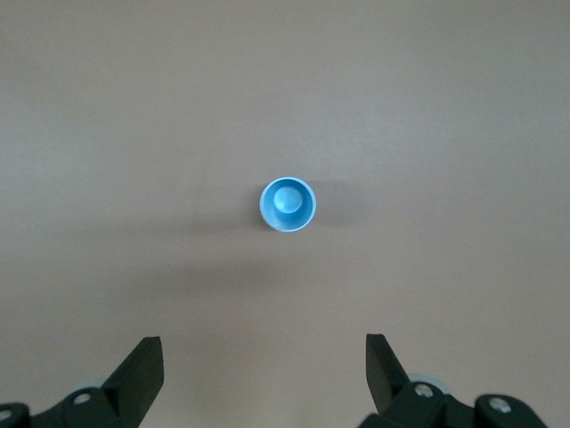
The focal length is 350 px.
Measured from the fingertips, the blue cup located at 288,201 is 16.8 inches away.
